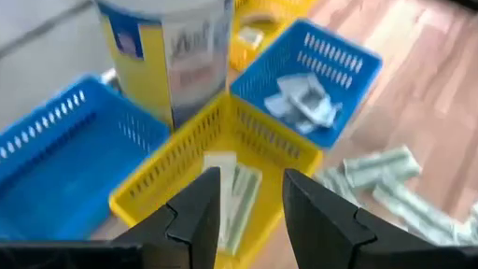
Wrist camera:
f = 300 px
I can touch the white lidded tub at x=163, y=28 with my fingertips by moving 5.2 cm to the left, 5.3 cm up and 11.3 cm forward.
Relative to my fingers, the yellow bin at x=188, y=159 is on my left.
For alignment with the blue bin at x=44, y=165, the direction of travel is left.
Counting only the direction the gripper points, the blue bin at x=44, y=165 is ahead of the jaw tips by 17.4 cm.
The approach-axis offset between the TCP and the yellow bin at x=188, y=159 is 17.7 cm.
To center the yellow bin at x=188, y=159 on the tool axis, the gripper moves 4.9 cm to the left and 7.0 cm down.
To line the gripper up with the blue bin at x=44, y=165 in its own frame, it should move 19.3 cm to the left and 7.6 cm down.
